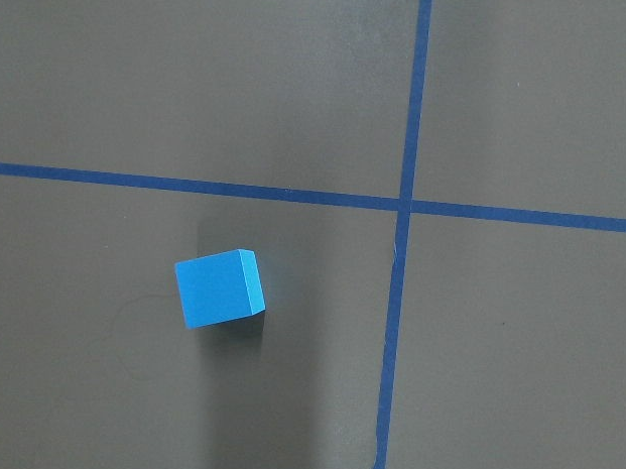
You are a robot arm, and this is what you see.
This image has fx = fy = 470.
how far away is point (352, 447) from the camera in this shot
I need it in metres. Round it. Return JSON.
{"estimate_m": 0.37}
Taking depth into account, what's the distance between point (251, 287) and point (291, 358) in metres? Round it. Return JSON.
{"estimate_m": 0.08}
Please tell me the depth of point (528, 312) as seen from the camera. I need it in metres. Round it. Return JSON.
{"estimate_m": 0.36}
